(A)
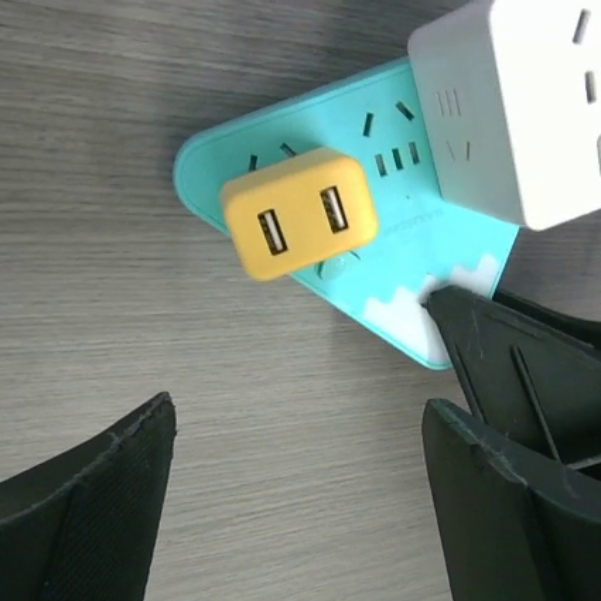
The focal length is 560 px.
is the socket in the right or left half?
right

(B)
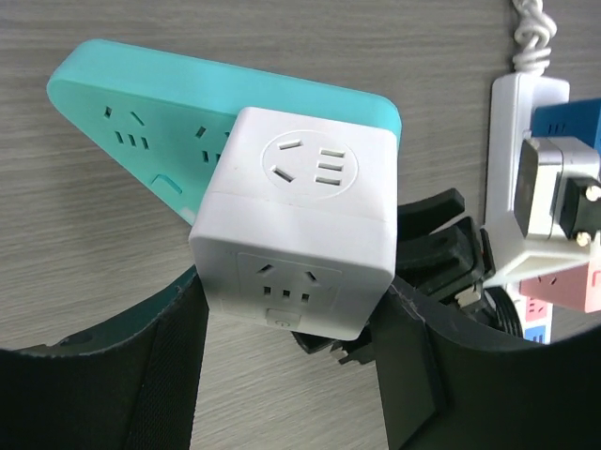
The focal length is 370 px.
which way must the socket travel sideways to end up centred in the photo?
right

